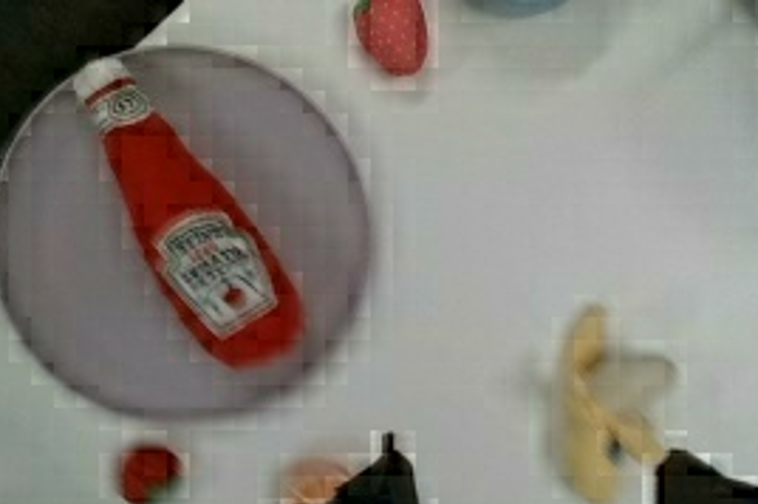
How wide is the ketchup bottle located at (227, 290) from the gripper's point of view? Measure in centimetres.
6.4 cm
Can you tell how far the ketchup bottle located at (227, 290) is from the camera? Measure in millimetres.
554 mm
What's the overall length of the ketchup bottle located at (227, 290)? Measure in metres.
0.226 m
